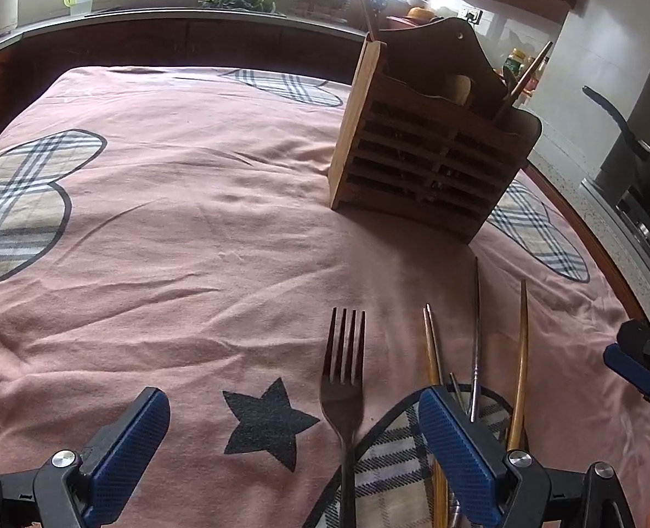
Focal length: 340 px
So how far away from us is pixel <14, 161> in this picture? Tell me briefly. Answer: Around 21.0 centimeters.
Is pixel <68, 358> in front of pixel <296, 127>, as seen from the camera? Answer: yes
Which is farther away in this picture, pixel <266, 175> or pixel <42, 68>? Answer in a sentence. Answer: I think pixel <42, 68>.
